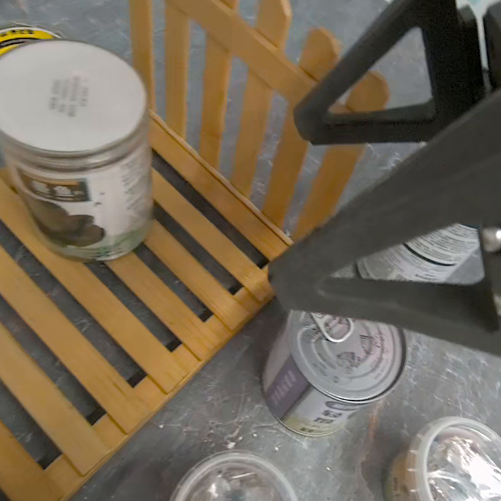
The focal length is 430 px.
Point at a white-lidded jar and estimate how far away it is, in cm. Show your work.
Position in the image: (64, 98)
Opposite edges: (12, 176), (146, 117)
Span in the image = √((146 - 12)² + (176 - 117)²) = 146 px
Real span ≈ 8.0 cm
Distance = focal length × real span / span in the image = 430 × 8.0 / 146 = 23.6 cm
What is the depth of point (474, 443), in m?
0.258
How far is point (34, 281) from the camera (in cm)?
29.3
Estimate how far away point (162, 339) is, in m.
0.309
